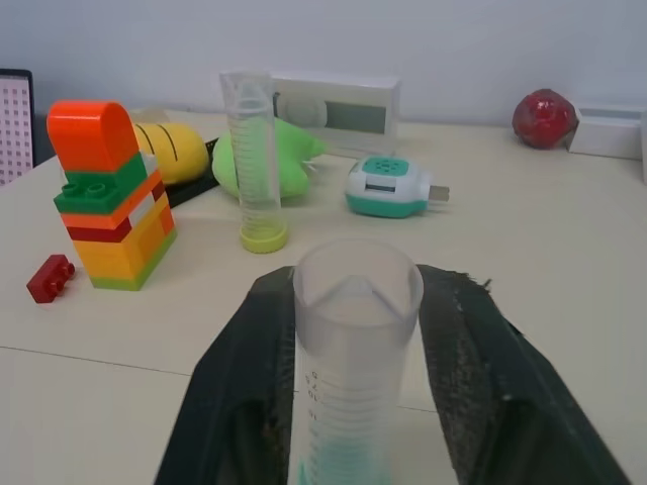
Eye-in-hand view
Q: Can the camera see the small red brick right now?
A: Yes
Q: Looking at this photo, what's the depth of the green plush?
A: Roughly 342 mm
Q: At which pixel can you see a coloured block tower, and how far away, in millimeters?
A: (106, 193), 236 mm
